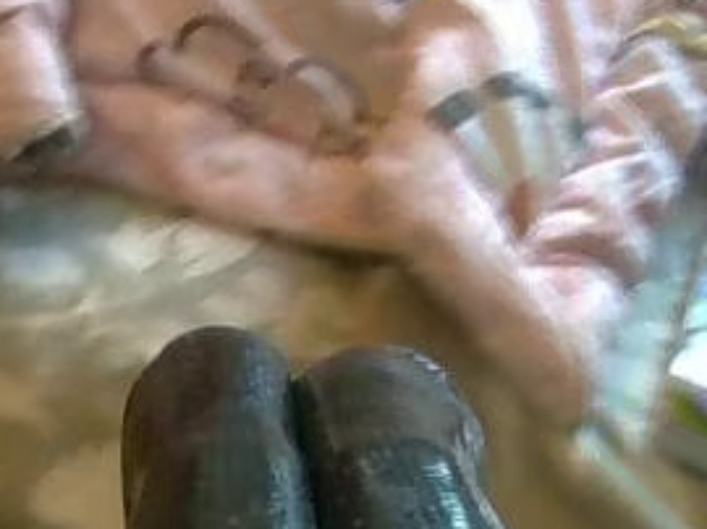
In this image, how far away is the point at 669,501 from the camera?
337 mm

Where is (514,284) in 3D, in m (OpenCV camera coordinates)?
(0.050, 0.007, 0.346)

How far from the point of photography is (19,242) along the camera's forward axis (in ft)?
1.28

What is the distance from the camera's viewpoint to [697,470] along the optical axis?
1.143 feet

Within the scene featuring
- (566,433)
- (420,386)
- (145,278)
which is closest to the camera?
(420,386)

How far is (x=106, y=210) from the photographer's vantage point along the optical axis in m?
0.41

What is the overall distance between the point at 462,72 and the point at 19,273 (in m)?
0.18

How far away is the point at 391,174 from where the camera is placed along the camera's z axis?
36.7 cm

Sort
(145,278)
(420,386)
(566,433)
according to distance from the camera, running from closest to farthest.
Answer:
1. (420,386)
2. (566,433)
3. (145,278)

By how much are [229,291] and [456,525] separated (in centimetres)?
32.3

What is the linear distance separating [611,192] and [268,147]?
0.435 feet

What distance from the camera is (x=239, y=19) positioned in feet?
1.48

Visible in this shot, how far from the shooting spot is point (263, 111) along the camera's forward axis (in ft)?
1.45

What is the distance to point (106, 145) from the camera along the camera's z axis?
16.81 inches

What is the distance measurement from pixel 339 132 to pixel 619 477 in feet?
0.61

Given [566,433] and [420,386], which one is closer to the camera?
[420,386]

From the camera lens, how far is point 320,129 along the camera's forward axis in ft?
1.46

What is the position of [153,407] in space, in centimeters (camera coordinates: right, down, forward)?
(-1.7, 1.2, 8.7)

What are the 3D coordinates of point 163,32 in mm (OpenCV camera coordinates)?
(-81, -97, 446)

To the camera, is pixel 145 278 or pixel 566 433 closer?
pixel 566 433

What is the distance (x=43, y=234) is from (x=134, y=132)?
0.199 ft

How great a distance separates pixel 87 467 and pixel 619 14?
289 millimetres
